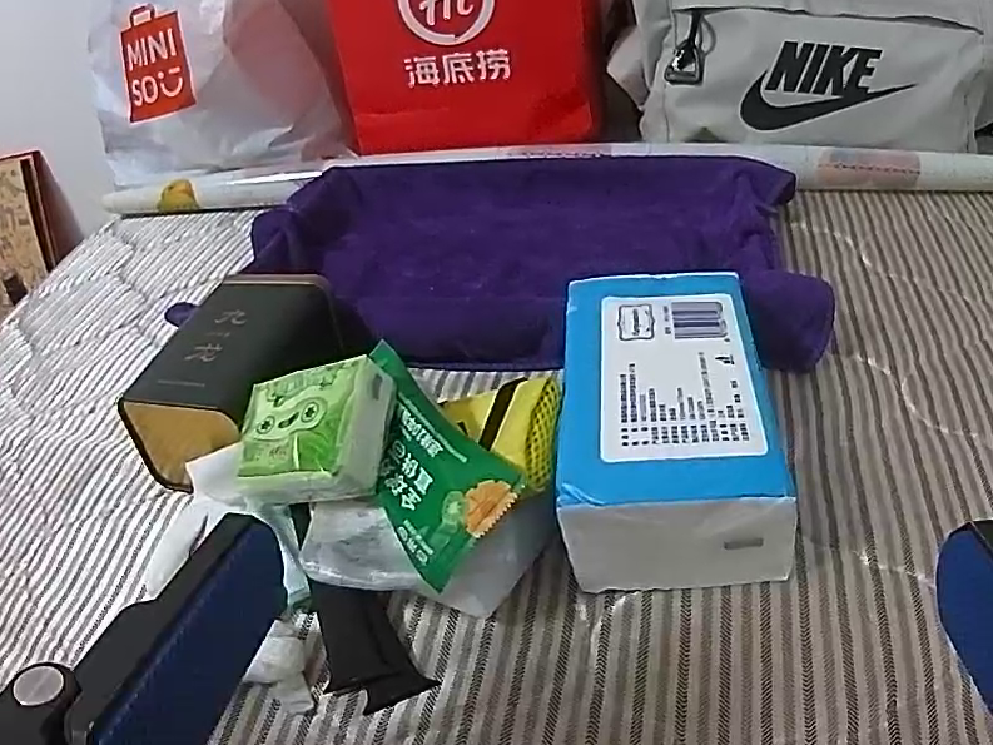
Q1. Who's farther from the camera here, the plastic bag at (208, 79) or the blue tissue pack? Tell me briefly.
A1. My answer is the plastic bag.

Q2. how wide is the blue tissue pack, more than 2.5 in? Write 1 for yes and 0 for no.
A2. 1

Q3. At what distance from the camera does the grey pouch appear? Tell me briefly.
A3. Looks like 22.9 in.

